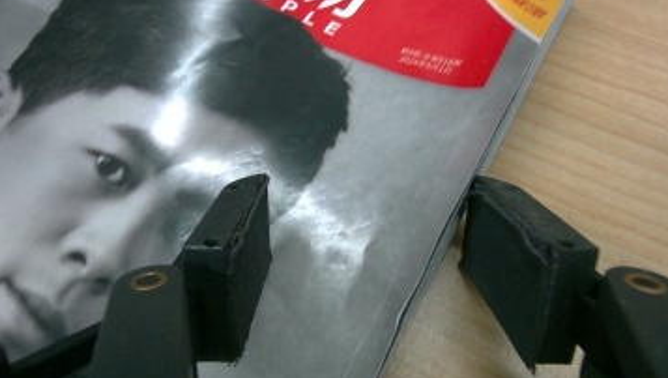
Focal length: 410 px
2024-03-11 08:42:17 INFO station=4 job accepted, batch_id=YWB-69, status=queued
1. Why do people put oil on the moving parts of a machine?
Oil reduces friction and wear between the parts.
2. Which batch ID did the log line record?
YWB-69
3. Which one's nearer, the surface at (526, 156) or the surface at (367, 264)?
the surface at (367, 264)
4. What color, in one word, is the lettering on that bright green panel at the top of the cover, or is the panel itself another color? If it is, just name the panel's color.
Red
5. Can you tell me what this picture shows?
A black gripper is positioned around the edge of a magazine with a black-and-white portrait on its cover, lying on a light wooden surface.
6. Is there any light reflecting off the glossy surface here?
Yes, there are bright reflections.
7. Which one is farther, camera-wise: the surface at (275, 350) or the magazine at pixel (330, 75)?
the magazine at pixel (330, 75)
